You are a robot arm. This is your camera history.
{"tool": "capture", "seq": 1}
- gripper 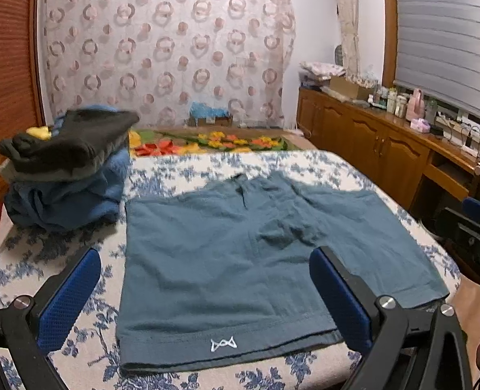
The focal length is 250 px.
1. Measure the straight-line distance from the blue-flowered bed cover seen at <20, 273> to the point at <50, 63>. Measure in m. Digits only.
2.19
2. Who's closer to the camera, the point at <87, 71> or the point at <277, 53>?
point at <87, 71>
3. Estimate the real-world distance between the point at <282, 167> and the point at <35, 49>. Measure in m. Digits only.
1.30
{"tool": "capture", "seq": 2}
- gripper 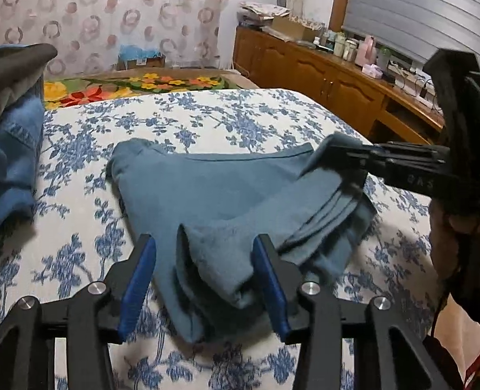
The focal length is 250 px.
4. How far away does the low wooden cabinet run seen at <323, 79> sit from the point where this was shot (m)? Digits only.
1.40
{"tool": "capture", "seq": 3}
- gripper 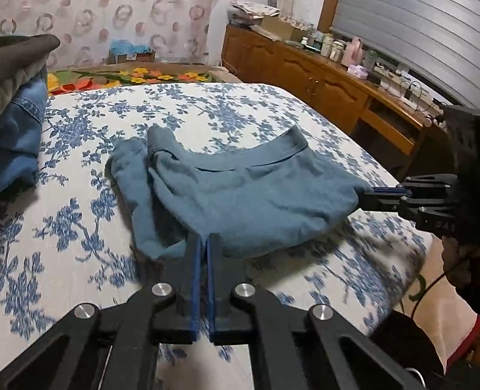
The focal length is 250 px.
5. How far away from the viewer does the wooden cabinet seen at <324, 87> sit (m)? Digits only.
1.39
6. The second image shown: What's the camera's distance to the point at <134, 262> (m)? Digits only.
0.09
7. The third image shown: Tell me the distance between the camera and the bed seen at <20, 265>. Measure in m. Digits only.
0.13
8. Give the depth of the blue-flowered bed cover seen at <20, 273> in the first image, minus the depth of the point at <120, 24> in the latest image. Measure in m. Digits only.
-1.24
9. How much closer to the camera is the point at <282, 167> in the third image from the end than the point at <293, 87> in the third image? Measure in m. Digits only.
1.07
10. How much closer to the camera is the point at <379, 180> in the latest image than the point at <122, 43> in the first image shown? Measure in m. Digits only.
1.25
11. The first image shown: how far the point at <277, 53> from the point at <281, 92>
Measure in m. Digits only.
0.38
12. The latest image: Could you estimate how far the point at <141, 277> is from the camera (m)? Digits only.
0.16
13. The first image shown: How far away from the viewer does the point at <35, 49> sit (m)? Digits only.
0.77
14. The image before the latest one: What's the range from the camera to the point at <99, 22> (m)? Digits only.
1.30
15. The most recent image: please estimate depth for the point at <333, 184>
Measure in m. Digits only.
0.22
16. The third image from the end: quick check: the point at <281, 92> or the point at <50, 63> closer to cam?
point at <50, 63>
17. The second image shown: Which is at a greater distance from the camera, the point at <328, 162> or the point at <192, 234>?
point at <328, 162>
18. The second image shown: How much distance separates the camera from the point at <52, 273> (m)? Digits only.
0.14
